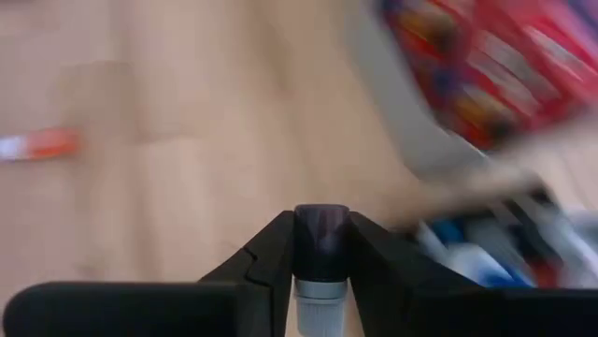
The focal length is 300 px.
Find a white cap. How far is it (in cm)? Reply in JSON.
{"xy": [319, 295], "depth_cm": 9.3}
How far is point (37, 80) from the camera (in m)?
0.234
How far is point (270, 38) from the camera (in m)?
0.281
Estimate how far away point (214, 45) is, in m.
0.269
